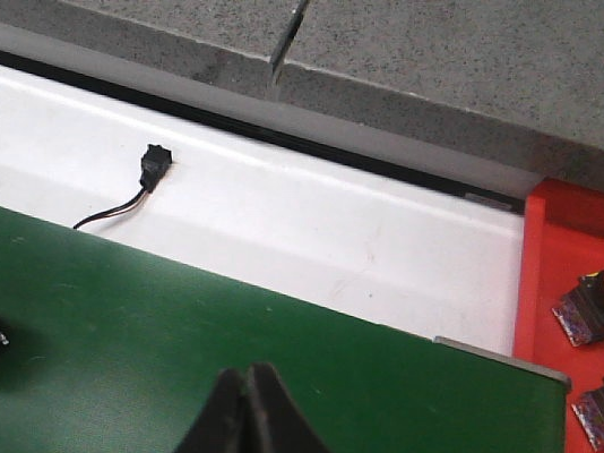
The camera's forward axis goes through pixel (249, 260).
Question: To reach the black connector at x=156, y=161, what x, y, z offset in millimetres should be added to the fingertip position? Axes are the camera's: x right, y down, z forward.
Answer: (-76, -112, 335)

